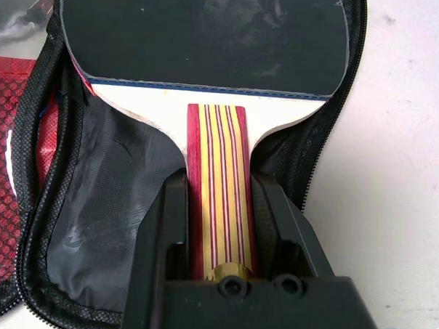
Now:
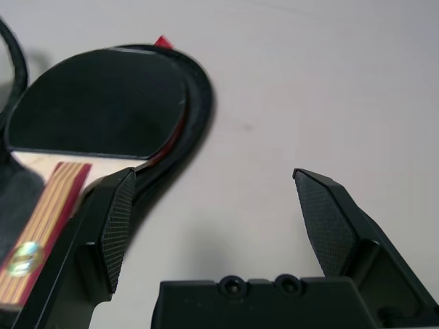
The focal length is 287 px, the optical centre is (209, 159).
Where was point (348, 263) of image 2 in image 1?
on the gripper
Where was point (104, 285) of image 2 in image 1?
on the gripper
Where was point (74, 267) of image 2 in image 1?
on the gripper
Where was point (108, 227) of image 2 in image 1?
on the gripper
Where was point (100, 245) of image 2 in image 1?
on the gripper
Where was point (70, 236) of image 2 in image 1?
on the gripper
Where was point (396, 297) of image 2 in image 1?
on the gripper
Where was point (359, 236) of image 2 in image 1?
on the gripper
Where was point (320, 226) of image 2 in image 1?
on the gripper
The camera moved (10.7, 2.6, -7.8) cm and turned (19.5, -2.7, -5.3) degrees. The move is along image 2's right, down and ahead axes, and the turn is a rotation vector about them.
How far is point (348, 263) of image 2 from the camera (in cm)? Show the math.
Match in image 1: it moves with the camera, so can't triangulate
Depth by eye ~ 8.8 cm
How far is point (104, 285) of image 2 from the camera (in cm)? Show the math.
Match in image 1: it moves with the camera, so can't triangulate
Depth by eye ~ 8.8 cm
